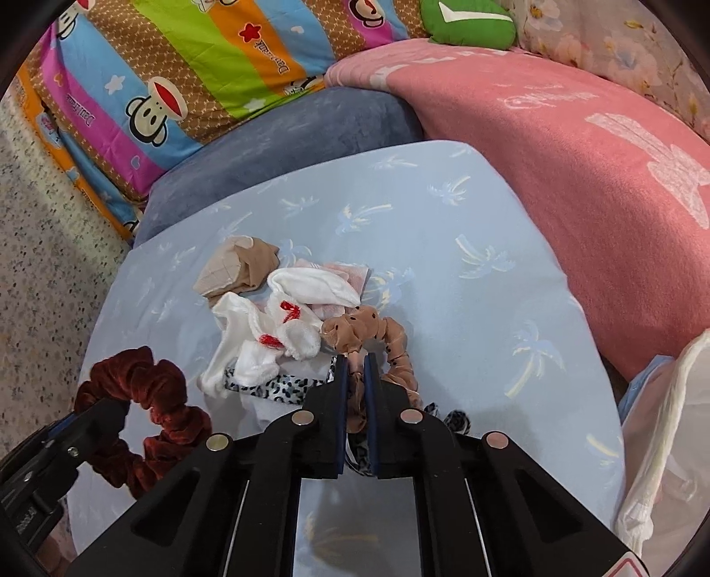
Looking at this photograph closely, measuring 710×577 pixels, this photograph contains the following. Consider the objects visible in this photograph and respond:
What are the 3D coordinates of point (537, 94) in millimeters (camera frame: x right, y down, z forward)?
(267, -302, 254)

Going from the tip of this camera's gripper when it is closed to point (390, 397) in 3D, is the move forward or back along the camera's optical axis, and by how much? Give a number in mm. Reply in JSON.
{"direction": "back", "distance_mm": 41}

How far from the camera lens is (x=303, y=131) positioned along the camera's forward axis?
0.494 m

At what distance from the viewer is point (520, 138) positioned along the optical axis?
26.2 cm

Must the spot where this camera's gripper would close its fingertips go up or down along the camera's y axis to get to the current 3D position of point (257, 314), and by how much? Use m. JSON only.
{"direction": "up", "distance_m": 0.028}

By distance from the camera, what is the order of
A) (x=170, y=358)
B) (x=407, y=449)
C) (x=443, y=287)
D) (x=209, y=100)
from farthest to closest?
(x=209, y=100)
(x=170, y=358)
(x=443, y=287)
(x=407, y=449)

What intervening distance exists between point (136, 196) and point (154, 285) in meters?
0.637

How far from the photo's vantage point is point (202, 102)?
553 millimetres

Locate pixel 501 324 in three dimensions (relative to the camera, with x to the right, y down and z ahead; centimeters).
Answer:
(9.3, 1.7, 16.0)

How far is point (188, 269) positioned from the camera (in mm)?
292

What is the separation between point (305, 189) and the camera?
306mm

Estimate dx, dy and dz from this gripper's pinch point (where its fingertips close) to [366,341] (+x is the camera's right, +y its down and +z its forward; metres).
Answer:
(0.004, -0.016, 0.000)

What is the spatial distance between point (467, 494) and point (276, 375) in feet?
0.343

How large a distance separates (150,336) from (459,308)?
0.318 m

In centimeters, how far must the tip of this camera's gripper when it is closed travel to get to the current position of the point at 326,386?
3.6

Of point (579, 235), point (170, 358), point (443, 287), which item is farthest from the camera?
point (579, 235)

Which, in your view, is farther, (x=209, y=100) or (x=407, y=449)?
(x=209, y=100)

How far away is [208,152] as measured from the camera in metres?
0.623

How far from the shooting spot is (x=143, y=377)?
0.320 ft

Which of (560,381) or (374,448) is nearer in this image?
(374,448)

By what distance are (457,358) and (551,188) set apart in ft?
0.893

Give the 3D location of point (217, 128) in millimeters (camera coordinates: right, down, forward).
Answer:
(-429, -522, 648)

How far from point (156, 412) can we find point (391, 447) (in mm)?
109

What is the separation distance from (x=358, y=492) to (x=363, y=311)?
0.338 ft

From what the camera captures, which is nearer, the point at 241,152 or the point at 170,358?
the point at 170,358

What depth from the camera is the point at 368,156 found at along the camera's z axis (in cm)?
31.7

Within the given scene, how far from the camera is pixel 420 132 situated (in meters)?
0.545
